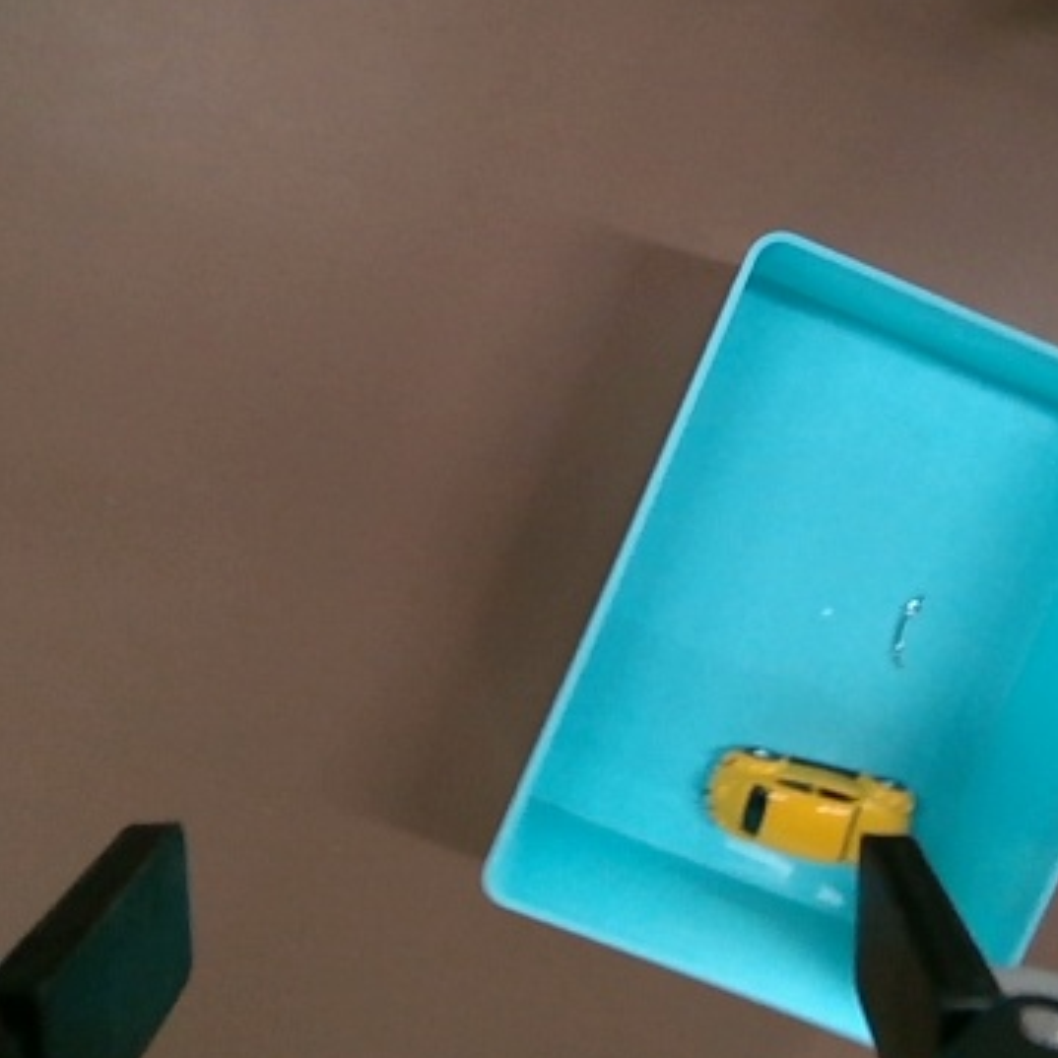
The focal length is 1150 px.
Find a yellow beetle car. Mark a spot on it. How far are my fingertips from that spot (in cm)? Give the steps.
Where the fingertips would meet: pixel (531, 858), depth ≈ 16.4 cm
Yellow beetle car: pixel (808, 808), depth ≈ 57.2 cm
Ahead = object depth - fingertip depth = 57.2 - 16.4 = 40.8 cm
Right of the fingertips ≈ 11.2 cm
Down from the fingertips ≈ 12.4 cm
Distance = √(ahead² + right² + down²) = √(40.8² + 11.2² + 12.4²) = 44.1 cm
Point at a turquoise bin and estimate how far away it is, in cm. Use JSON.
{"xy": [879, 450], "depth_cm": 59.2}
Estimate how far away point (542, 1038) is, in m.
0.622
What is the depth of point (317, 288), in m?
0.579
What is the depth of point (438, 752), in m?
0.604
